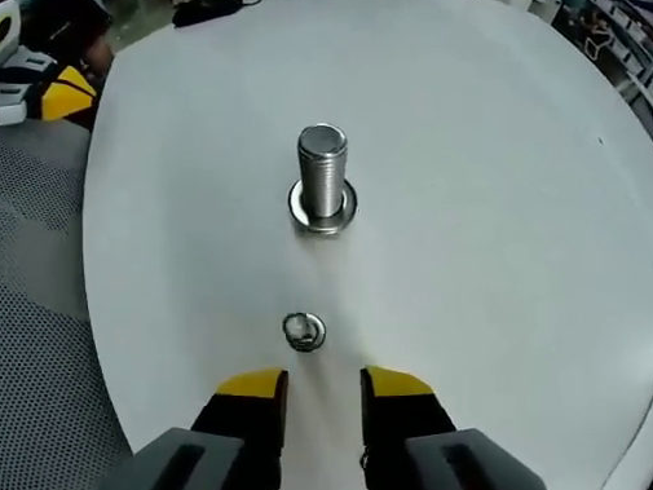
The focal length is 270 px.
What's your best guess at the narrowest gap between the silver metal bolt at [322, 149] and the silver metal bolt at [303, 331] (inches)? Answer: 2 inches
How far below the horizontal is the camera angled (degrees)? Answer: 70 degrees
